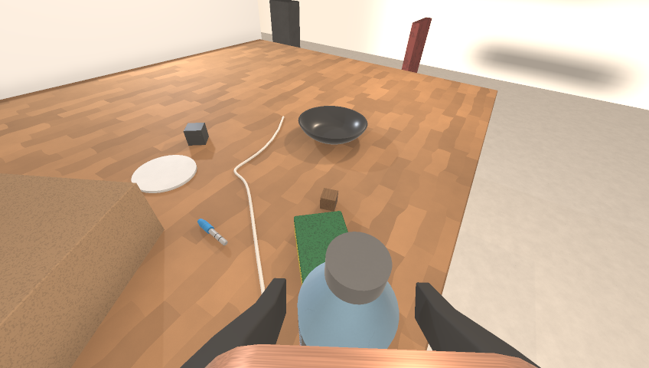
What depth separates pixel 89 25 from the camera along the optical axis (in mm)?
615

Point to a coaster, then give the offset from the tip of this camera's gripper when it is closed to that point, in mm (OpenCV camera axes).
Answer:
(164, 173), offset (-252, -71, 254)

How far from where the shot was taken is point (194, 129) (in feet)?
1.402

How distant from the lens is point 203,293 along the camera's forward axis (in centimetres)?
24.8

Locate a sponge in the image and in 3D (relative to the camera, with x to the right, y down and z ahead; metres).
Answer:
[316, 238], at (-0.009, 0.058, 0.267)

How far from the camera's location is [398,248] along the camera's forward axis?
297 mm

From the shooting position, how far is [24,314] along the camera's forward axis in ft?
0.541

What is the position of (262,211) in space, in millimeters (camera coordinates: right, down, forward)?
(-83, 36, 332)

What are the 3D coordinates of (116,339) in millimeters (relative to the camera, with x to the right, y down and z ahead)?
(-179, 134, 215)

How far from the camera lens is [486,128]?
0.538 metres

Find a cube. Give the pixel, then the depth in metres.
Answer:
[328,199], 0.325 metres

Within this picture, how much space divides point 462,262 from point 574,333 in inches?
19.61

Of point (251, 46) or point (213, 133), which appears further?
point (251, 46)

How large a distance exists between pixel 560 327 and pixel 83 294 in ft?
5.452

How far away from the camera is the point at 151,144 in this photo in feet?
1.437

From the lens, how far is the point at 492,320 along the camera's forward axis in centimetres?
114.0

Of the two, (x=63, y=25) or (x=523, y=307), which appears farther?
(x=523, y=307)

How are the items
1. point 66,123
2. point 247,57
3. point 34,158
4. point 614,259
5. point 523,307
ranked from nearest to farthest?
point 34,158, point 66,123, point 247,57, point 523,307, point 614,259

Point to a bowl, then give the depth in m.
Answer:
(332, 124), 0.512 m

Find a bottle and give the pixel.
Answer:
(355, 287)

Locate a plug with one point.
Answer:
(211, 231)

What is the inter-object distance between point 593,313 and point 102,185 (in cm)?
186.4

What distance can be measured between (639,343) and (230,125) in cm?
186.1
